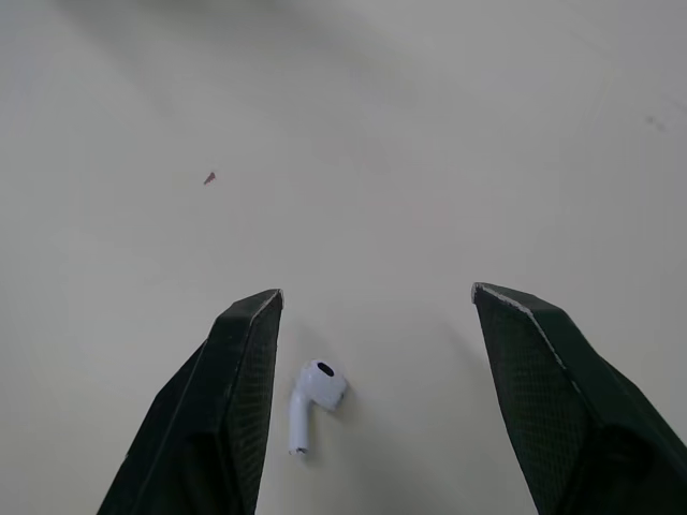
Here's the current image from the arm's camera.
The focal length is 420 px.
Question: camera to the loose earbud at pixel (310,399) distance pls
Round it.
Answer: 13 centimeters

Question: Tell me how far into the scene pixel (545,474) sits, measured from the camera. Round it.
Answer: 7 centimeters

Question: distance pixel (234,388) and the loose earbud at pixel (310,399)
Round it.
Answer: 7 centimeters

Question: How much further from the lens than pixel (210,398) is pixel (500,289)? Round it.
Answer: 4 centimeters

Question: So how far away from us is pixel (349,433) in this picture? Round it.
Answer: 13 centimeters

Question: How far do you reckon pixel (349,433) is from pixel (545,474)? Round it.
Answer: 8 centimeters

Question: How far away from the viewer does pixel (569,473) sit? Round it.
Answer: 6 centimeters

Question: Depth reading at pixel (234,388)? Round it.
Answer: 6 centimeters

